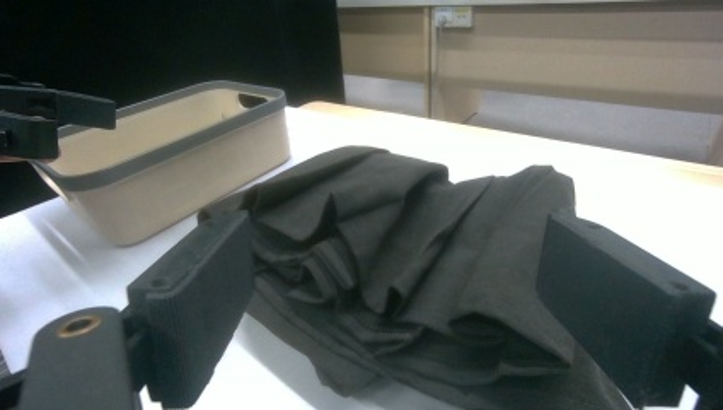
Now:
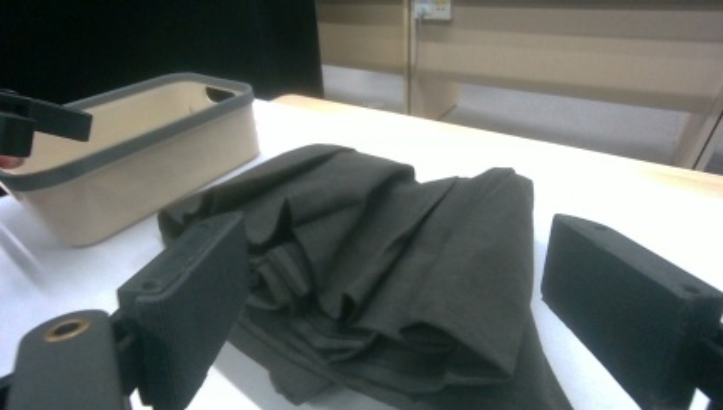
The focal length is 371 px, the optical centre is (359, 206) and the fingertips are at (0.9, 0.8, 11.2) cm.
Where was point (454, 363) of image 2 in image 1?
[507, 354]
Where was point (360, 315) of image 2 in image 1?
[405, 309]
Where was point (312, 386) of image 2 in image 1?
[360, 379]
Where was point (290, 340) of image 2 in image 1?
[336, 334]
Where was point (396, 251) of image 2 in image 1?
[437, 248]
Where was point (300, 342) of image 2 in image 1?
[346, 336]
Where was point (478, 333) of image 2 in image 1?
[533, 324]
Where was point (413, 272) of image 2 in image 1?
[456, 267]
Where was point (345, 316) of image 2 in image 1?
[389, 311]
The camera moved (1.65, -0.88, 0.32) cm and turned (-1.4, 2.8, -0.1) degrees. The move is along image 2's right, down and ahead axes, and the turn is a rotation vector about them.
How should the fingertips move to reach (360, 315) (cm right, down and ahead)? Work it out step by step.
In image 1: (405, 309)
Lens distortion: small
With the camera's turn undone = (405, 309) rotated by (1.4, -2.8, 0.1) degrees = (386, 299)
Disparity in x = 386 - 360 = 26 px
Pixels from centre = 386 - 359 = 27 px
Depth = (focal length · move right - pixels from centre · move ahead) / disparity = (371 · 1.65 - 27 · 0.32) / 26 = (612.15 - 8.64) / 26 = 603.51 / 26 = 23.2 cm
Right of the camera = (x - centre x) · depth / focal length = (360 - 359) · 23.2 / 371 = 0.1 cm
Down from the camera = (y - centre y) · depth / focal length = (315 - 206) · 23.2 / 371 = 6.8 cm
From the fingertips = (right, down, depth) - fingertips = (0.1, 6.8, 23.2) - (0.9, 0.8, 11.2) = (-0.8, 6.0, 12.0) cm
Between the fingers? no
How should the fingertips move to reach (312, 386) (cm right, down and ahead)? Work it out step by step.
In image 1: (360, 379)
Lens distortion: small
With the camera's turn undone = (360, 379) rotated by (1.4, -2.8, 0.1) degrees = (342, 368)
Disparity in x = 342 - 312 = 30 px
Pixels from centre = 342 - 359 = -17 px
Depth = (focal length · move right - pixels from centre · move ahead) / disparity = (371 · 1.65 - (-17) · 0.32) / 30 = (612.15 - (-5.44)) / 30 = 617.59 / 30 = 20.6 cm
Right of the camera = (x - centre x) · depth / focal length = (312 - 359) · 20.6 / 371 = -2.6 cm
Down from the camera = (y - centre y) · depth / focal length = (386 - 206) · 20.6 / 371 = 10.0 cm
From the fingertips = (right, down, depth) - fingertips = (-2.6, 10.0, 20.6) - (0.9, 0.8, 11.2) = (-3.5, 9.2, 9.4) cm
Between the fingers? no
